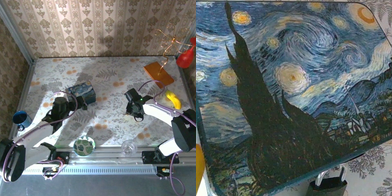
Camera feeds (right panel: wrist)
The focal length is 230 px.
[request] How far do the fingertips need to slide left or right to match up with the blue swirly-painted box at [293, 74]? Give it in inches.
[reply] Left 0.6 inches.
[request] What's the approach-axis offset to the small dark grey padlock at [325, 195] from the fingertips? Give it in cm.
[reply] About 4.4 centimetres.
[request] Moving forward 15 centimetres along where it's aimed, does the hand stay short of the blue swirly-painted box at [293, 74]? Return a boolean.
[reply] False
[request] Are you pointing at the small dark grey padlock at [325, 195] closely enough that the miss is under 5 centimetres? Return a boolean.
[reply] False
